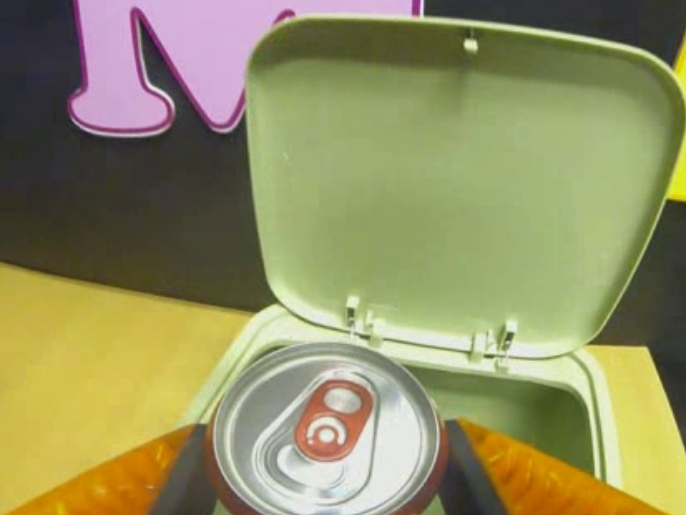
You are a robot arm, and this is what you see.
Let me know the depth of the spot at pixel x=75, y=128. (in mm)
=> 473
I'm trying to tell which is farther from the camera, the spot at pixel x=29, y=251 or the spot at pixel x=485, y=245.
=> spot at pixel x=29, y=251
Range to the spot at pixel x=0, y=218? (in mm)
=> 625
